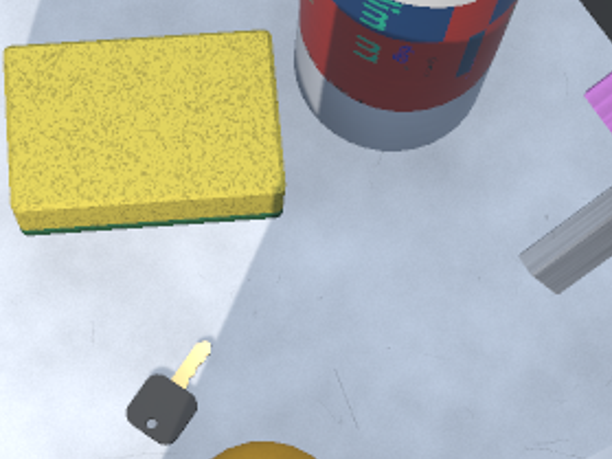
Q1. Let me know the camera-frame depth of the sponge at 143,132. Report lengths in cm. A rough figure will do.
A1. 55

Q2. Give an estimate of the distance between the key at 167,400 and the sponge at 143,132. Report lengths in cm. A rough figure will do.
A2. 10

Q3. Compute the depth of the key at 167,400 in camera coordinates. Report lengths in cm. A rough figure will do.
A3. 55

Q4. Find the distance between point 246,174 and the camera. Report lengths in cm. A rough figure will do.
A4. 55

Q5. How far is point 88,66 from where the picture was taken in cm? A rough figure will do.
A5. 56

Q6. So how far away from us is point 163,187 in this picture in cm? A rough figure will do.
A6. 55

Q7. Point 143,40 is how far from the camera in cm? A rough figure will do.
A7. 56

